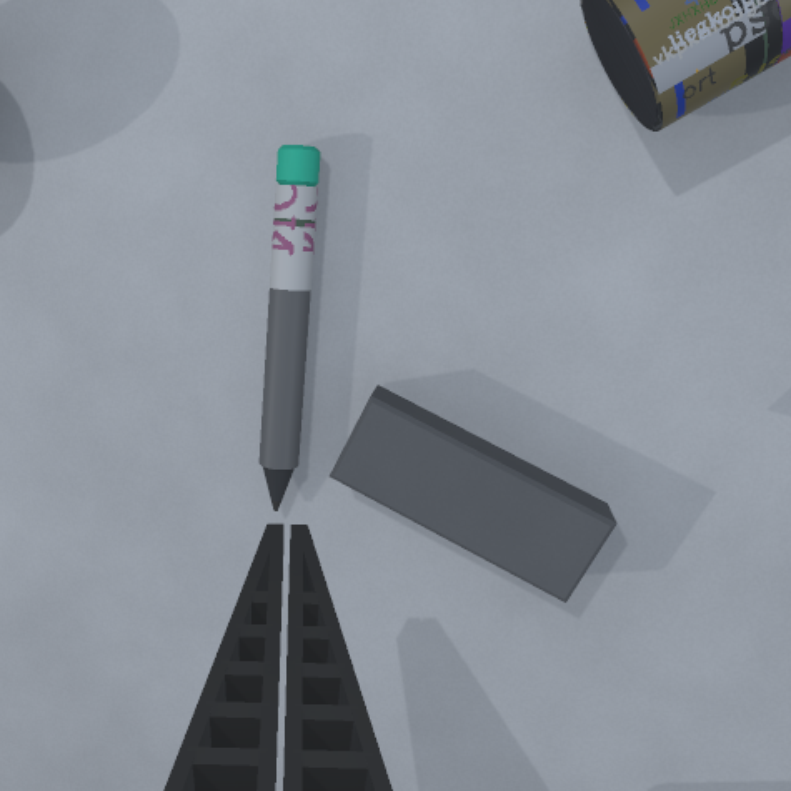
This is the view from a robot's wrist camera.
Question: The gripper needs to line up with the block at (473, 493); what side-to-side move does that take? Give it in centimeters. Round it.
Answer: right: 4 cm

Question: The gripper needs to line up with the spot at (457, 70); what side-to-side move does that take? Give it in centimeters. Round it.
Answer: right: 4 cm

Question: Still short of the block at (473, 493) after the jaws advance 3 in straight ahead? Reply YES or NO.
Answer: NO

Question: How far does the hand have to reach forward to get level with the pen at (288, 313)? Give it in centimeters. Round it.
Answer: 7 cm

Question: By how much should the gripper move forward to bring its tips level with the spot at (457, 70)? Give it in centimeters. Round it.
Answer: 9 cm

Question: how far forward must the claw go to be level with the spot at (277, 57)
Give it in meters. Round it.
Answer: 0.10 m

